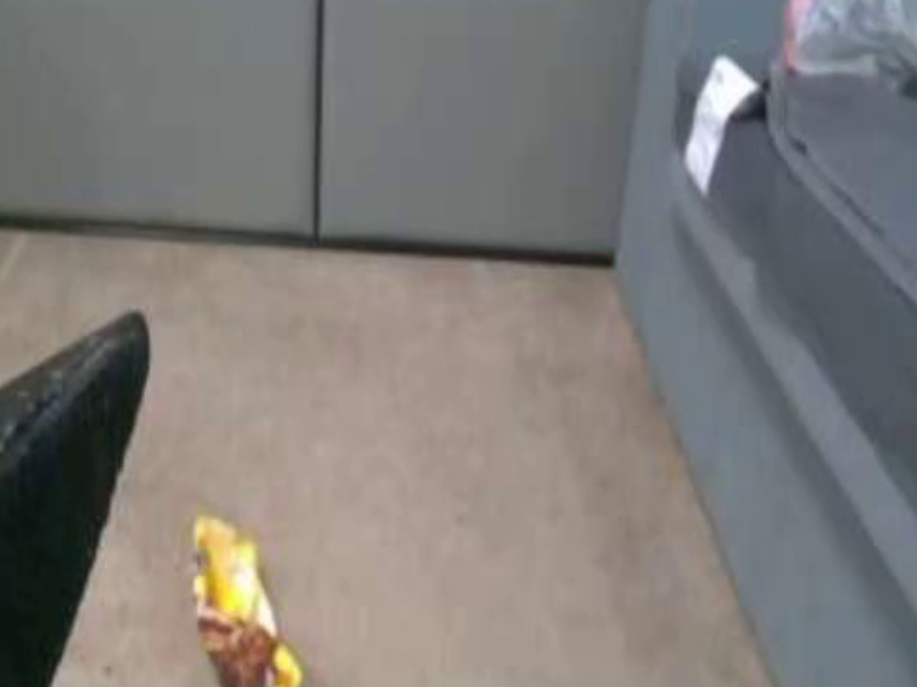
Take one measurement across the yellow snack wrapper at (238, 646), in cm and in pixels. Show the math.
Physical size ≈ 5.1 cm
Edge pixels: (207, 653), (279, 638)
Size in pixels = √((279 - 207)² + (653 - 638)²) = 74 px
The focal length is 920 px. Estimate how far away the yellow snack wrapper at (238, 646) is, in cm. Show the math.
Distance from the camera = focal length × physical size / size in pixels = 920 × 5.1 / 74 = 63.4 cm
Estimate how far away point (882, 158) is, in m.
0.651
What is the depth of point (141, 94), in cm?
114.9
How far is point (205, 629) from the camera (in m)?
0.654
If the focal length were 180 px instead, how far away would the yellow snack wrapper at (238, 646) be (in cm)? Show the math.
Distance from the camera = focal length × physical size / size in pixels = 180 × 5.1 / 74 = 12.4 cm
